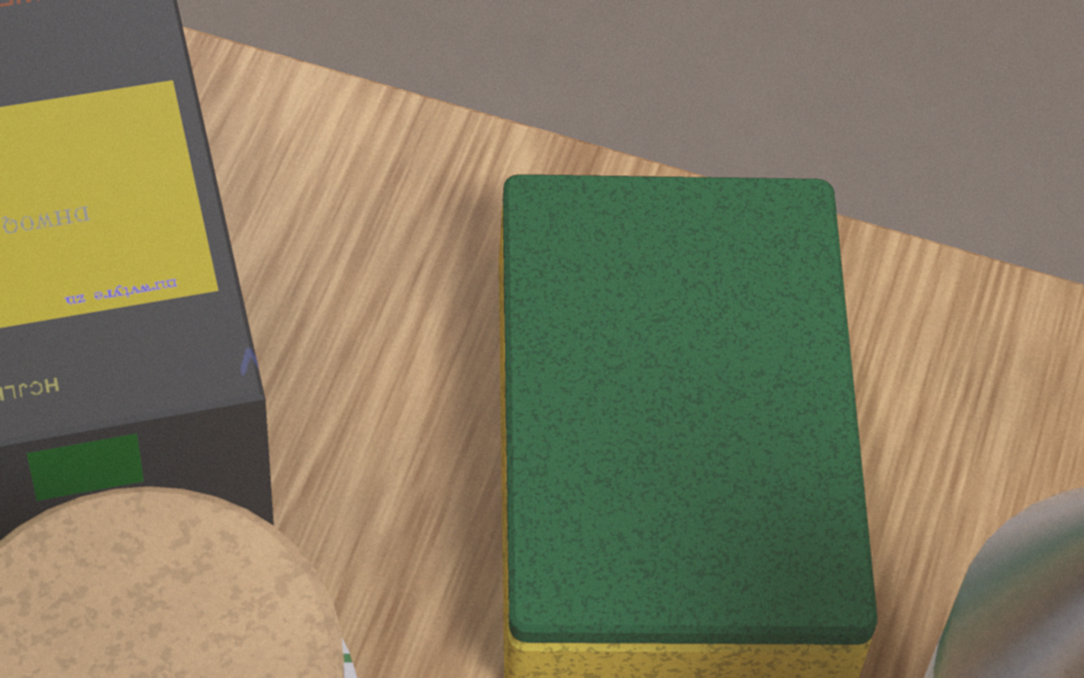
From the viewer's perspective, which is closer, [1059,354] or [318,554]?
[318,554]

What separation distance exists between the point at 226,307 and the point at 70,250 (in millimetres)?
29

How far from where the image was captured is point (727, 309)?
1.612 feet

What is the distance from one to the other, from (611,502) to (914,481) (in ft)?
0.230

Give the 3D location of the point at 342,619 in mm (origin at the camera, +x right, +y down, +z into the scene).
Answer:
(-36, 51, 482)

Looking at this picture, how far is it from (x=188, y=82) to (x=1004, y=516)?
17.4 centimetres

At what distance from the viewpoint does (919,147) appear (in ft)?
4.503

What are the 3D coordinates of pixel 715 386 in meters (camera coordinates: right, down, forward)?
(0.032, 0.009, 0.482)

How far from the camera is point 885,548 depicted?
1.629ft

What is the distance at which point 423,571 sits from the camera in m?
0.489

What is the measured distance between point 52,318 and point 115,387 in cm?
1.7

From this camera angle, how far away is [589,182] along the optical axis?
1.660 feet

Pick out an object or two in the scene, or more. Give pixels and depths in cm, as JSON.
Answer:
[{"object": "sponge", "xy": [678, 431], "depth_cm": 47.6}]

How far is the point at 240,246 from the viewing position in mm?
527

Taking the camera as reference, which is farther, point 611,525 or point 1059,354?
point 1059,354

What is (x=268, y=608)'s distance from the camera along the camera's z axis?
367 millimetres

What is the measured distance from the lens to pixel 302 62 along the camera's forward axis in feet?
1.819

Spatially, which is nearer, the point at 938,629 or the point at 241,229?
the point at 938,629
